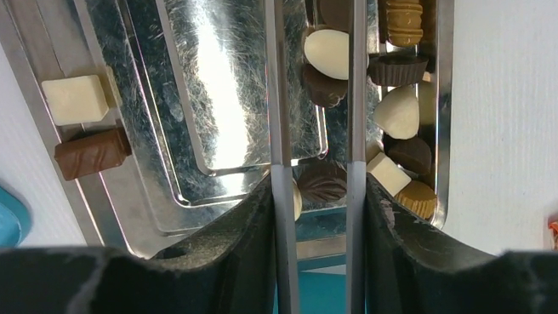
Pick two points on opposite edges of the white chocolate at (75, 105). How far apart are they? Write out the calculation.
Physical size: about 2.7 cm
Edges: (72, 77), (78, 123)
Size in pixels = sqrt((78 - 72)^2 + (123 - 77)^2) = 46 px
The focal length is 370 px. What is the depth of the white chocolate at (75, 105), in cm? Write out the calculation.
Distance from the camera = focal length * physical size / size in pixels = 370 * 2.7 / 46 = 21.7 cm
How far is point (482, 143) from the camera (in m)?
0.270
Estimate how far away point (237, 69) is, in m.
0.231
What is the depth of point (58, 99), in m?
0.209
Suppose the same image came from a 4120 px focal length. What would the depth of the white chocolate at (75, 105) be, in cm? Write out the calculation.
Distance from the camera = focal length * physical size / size in pixels = 4120 * 2.7 / 46 = 241.8 cm
